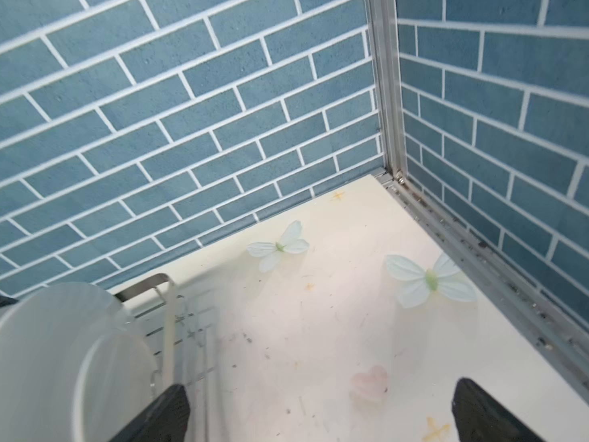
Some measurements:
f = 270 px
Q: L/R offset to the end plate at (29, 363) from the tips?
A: left 15.8 cm
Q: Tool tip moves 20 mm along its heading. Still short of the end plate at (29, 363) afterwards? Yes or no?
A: yes
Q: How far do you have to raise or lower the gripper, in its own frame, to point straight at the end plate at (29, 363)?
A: down 3.7 cm
